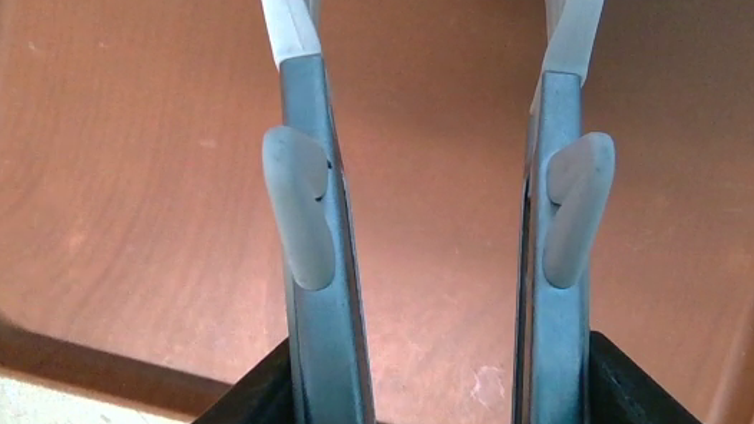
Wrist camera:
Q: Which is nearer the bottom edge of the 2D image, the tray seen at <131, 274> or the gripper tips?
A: The gripper tips
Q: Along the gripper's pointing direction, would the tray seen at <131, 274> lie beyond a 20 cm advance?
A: No
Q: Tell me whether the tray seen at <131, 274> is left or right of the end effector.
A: left
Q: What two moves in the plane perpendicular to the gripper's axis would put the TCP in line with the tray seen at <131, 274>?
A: Left by 10.3 cm, down by 4.2 cm
